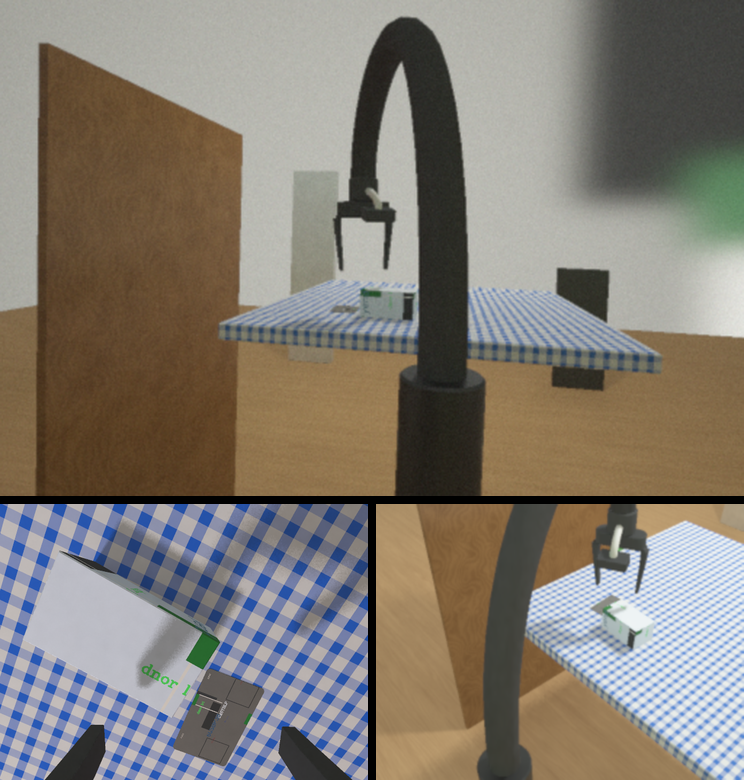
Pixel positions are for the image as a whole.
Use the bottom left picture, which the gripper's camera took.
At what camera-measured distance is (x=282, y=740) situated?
111 millimetres

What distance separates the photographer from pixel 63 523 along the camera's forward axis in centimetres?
16.8

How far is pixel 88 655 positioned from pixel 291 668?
161 millimetres

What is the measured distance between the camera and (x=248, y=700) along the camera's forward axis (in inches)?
7.92

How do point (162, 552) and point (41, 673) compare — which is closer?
point (162, 552)

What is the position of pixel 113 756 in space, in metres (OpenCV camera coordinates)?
(-0.069, 0.110, 0.215)

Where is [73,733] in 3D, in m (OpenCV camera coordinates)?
(-0.105, 0.086, 0.209)

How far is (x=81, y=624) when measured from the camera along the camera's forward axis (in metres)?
0.132

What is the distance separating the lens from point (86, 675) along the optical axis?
196 millimetres

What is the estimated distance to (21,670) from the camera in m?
0.195

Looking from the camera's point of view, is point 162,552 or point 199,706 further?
point 199,706

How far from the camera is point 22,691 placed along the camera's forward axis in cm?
20.0

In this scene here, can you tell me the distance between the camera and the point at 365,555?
175 mm

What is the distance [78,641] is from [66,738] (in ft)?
0.422

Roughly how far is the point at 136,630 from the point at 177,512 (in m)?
0.098

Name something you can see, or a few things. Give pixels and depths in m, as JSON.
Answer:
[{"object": "card", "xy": [217, 717], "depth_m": 0.205}, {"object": "box", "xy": [120, 633], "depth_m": 0.133}]

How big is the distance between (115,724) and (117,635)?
0.365ft
